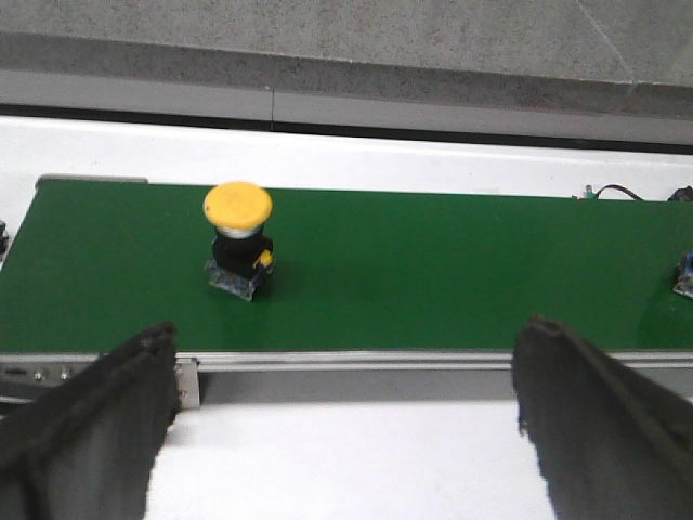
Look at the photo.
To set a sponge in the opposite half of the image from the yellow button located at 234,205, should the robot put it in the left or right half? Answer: right
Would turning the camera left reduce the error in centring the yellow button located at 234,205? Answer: yes
